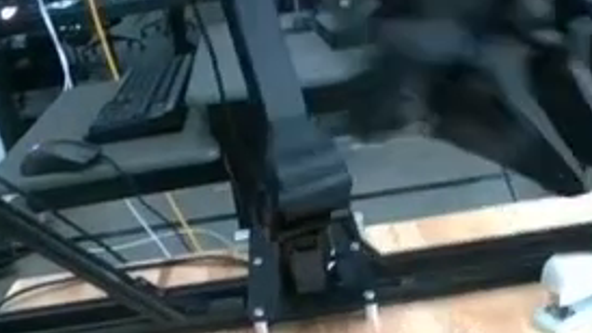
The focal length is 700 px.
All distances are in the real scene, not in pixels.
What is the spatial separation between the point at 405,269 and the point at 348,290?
2.87 inches

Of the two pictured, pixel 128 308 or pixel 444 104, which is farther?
pixel 128 308

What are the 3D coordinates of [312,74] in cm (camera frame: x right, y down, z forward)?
(2.3, -13.0, 103.5)

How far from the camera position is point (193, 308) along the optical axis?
2.248 feet

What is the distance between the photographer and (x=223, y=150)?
103.3 centimetres

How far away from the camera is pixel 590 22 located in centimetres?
35.5

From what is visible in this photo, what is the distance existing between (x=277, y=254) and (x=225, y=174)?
1.027 ft

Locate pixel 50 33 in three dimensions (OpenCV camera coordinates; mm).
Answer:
(-1219, -650, 3562)

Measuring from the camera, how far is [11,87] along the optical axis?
360.8 centimetres

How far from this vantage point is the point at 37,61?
3.621 m

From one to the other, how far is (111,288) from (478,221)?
16.82 inches

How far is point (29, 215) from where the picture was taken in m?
0.645

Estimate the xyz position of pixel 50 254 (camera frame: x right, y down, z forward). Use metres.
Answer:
(-0.230, 0.083, 0.650)

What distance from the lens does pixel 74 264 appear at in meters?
0.657

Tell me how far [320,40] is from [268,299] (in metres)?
0.624

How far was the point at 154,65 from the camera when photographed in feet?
4.771

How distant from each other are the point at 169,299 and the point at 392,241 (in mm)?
268

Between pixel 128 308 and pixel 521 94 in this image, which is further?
pixel 128 308

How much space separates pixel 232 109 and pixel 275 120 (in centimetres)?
39.6

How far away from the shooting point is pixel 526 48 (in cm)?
33.2
